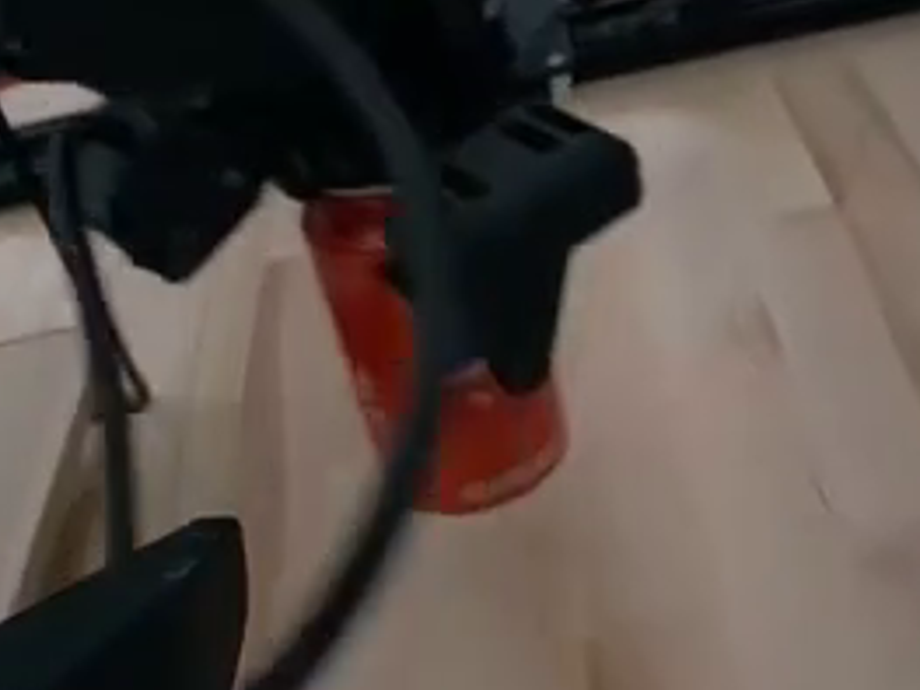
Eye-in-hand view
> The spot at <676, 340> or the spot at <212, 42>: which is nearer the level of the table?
spot at <676, 340>
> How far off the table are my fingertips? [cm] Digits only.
22.6
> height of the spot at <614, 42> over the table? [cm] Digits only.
1.7
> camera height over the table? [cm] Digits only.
31.4
